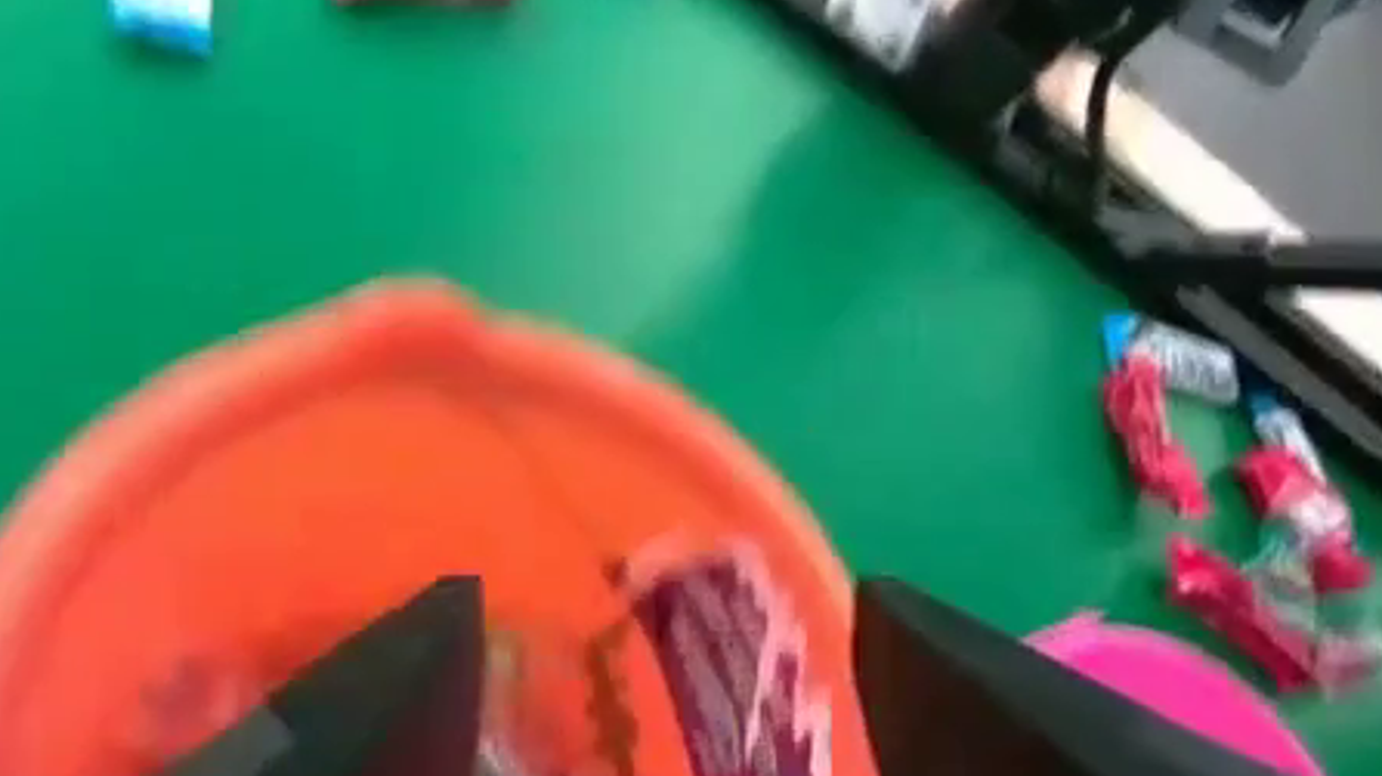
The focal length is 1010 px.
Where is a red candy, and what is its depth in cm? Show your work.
Position in the image: (1136, 400)
Endpoints: (1122, 361), (1178, 515)
Apparent size = sqrt((1178 - 1122)**2 + (515 - 361)**2) = 164 px
Actual size ~ 7.8 cm
Depth = focal length * actual size / apparent size = 1010 * 7.8 / 164 = 48.0 cm
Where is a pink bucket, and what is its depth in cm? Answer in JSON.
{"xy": [1151, 666], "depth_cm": 26.5}
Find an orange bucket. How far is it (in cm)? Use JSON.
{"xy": [403, 443], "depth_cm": 20.8}
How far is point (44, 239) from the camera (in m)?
0.309
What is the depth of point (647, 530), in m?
0.228
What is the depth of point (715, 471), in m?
0.210
